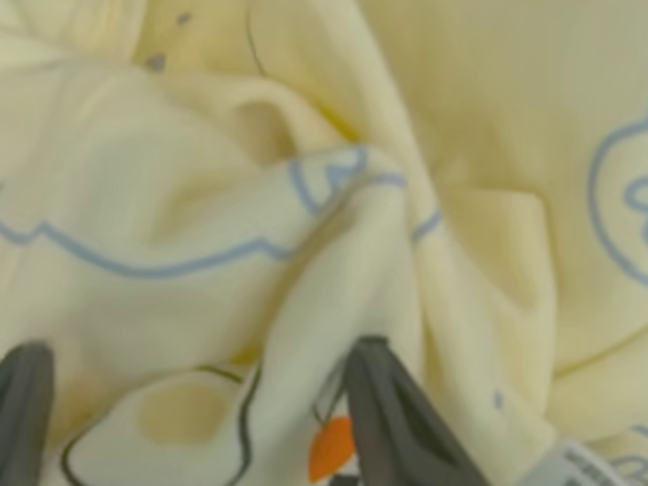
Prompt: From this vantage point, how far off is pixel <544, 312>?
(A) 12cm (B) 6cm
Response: (A)

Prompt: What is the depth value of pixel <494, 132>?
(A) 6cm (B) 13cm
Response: (B)

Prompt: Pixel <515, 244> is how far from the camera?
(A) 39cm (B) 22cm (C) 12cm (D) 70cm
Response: (C)

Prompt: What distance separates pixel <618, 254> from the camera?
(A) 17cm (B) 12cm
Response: (B)

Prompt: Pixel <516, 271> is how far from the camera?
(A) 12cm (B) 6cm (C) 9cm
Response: (A)

